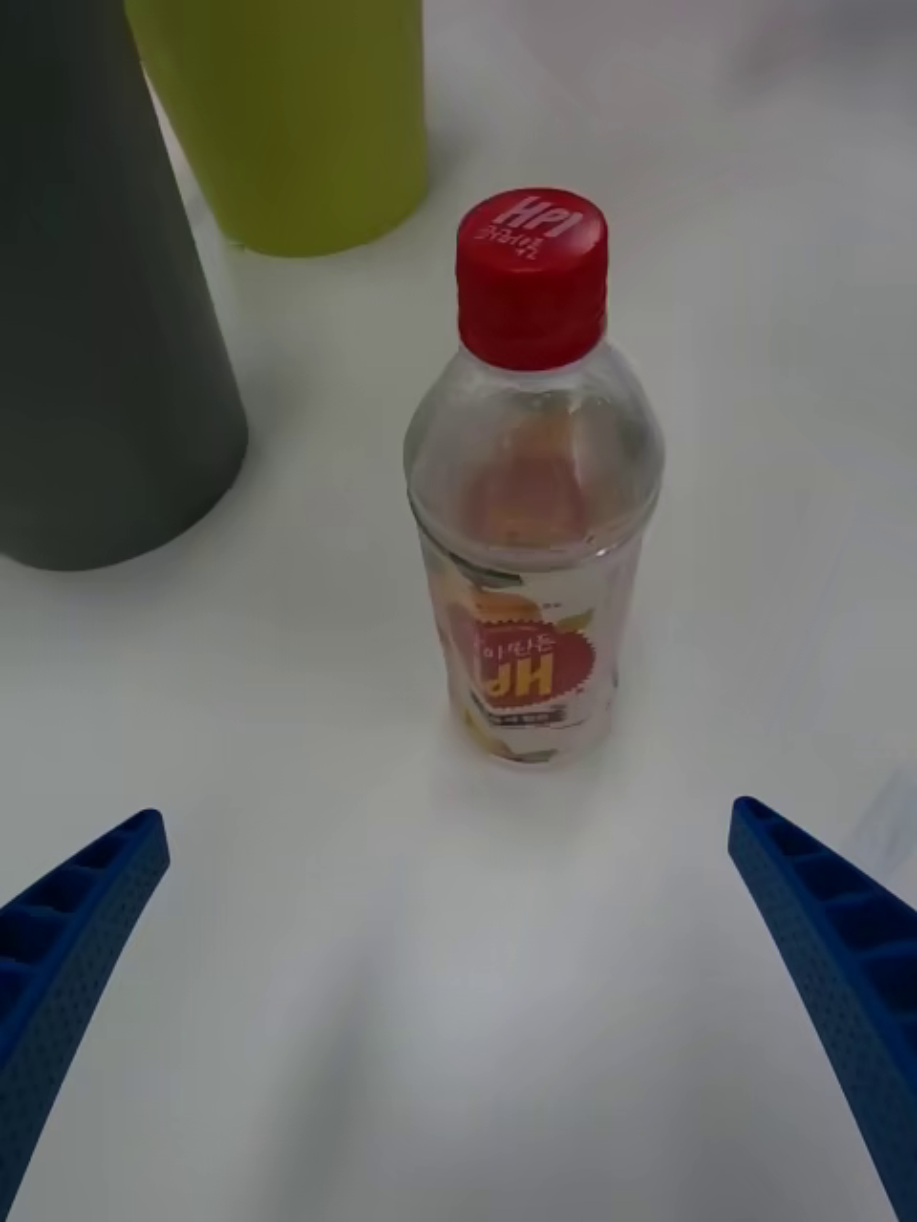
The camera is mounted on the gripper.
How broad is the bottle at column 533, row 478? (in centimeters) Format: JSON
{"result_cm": 6.6}
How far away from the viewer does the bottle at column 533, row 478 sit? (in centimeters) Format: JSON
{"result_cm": 17.3}
